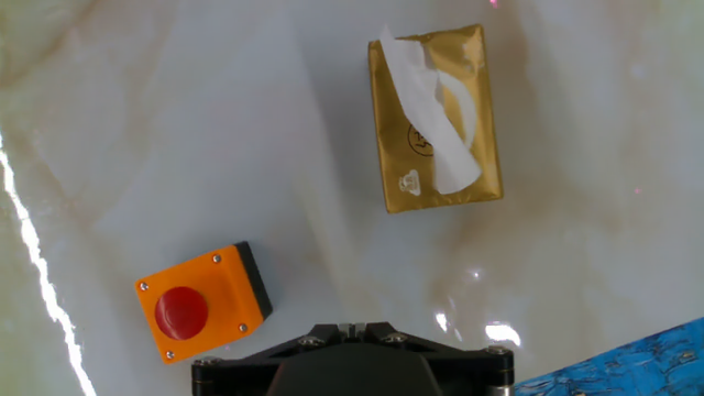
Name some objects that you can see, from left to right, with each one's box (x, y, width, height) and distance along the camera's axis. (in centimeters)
- orange emergency stop button: [134, 242, 139, 122], 37.7 cm
- gold tissue pack: [369, 24, 135, 189], 38.0 cm

